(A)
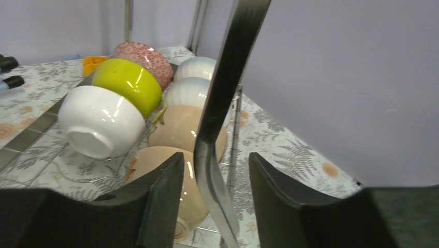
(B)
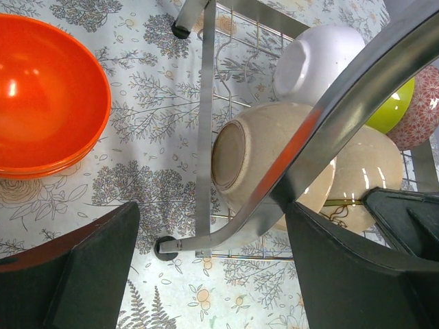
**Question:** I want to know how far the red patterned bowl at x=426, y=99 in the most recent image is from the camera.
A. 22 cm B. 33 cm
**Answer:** B

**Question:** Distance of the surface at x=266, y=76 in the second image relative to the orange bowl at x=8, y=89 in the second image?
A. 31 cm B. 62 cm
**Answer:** A

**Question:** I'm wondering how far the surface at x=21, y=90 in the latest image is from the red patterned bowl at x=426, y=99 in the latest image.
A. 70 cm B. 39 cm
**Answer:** B

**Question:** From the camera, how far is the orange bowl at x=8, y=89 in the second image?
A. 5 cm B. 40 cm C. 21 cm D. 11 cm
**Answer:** C

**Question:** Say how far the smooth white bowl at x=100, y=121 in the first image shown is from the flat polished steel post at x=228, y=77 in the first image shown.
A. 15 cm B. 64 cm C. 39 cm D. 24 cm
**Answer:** D

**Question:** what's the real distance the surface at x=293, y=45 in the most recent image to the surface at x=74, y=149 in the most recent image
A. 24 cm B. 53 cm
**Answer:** A

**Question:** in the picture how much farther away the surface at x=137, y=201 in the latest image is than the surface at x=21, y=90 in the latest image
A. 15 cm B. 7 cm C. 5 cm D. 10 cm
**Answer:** B

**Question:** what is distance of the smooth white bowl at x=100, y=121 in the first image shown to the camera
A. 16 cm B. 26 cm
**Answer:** B

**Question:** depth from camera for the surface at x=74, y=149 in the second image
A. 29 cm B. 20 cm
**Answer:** B

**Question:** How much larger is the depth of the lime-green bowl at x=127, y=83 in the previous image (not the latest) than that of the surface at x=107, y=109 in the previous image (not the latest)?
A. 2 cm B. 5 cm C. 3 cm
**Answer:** B

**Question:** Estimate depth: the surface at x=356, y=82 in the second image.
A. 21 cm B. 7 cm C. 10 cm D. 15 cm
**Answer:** C

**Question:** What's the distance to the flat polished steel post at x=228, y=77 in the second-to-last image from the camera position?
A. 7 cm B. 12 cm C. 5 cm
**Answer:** A

